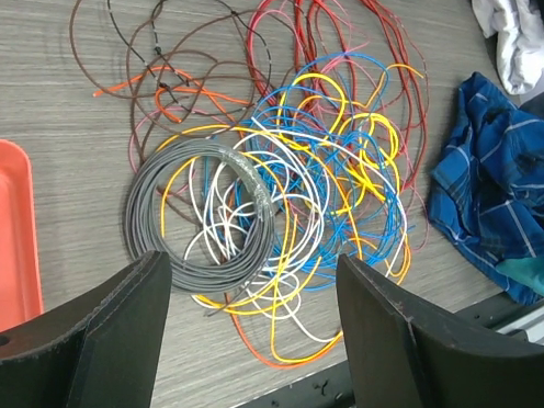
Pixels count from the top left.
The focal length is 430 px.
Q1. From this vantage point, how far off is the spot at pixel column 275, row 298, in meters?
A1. Approximately 0.338 meters

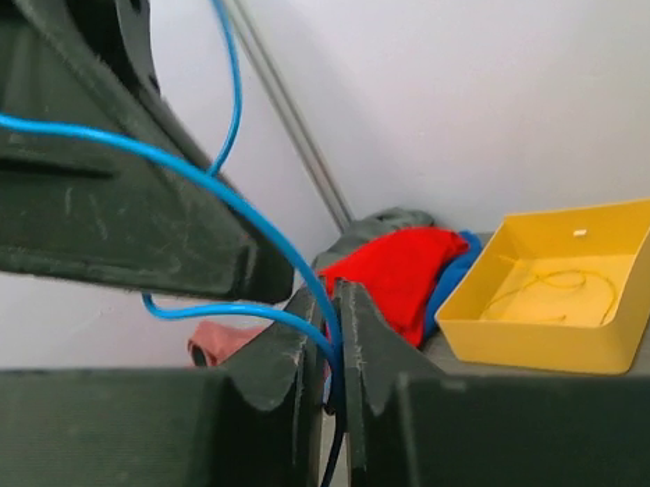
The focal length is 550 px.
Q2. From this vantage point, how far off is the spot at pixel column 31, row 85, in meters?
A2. Approximately 0.124 meters

